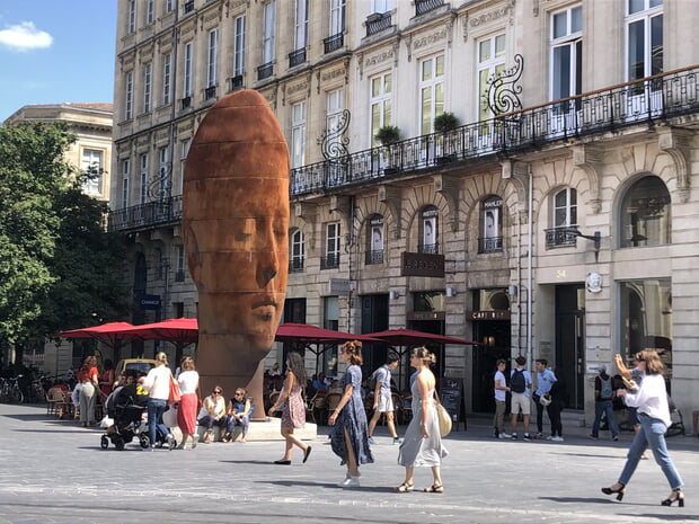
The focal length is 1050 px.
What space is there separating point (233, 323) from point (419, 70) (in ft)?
47.0

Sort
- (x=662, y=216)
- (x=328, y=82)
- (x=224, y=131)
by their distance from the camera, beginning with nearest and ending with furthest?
(x=224, y=131) < (x=662, y=216) < (x=328, y=82)

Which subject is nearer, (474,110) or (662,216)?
(662,216)

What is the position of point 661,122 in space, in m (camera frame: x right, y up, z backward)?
(6.77, 3.03, -22.77)

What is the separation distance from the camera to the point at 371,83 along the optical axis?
111 feet

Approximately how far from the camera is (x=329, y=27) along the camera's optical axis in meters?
35.8

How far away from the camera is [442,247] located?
30172 millimetres

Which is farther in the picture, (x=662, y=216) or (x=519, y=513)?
(x=662, y=216)

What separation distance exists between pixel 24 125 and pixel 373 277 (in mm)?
17518

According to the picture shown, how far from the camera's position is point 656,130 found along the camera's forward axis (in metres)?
23.0

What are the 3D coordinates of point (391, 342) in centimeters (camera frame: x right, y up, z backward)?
(105, -199, -2612)

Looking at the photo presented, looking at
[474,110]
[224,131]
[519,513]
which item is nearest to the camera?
[519,513]

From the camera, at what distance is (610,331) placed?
24.6 meters

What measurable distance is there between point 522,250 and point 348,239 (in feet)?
26.6

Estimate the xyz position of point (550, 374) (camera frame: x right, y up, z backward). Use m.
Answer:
(4.40, -2.47, -22.95)

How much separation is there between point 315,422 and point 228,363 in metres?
5.49

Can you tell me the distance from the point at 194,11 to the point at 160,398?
98.1ft

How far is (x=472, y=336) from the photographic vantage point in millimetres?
29172

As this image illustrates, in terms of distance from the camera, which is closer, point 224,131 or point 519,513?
point 519,513

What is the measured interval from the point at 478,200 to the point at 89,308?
17.0 meters

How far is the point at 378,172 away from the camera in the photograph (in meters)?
31.8

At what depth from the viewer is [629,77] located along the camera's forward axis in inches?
983

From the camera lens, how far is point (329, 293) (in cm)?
3406
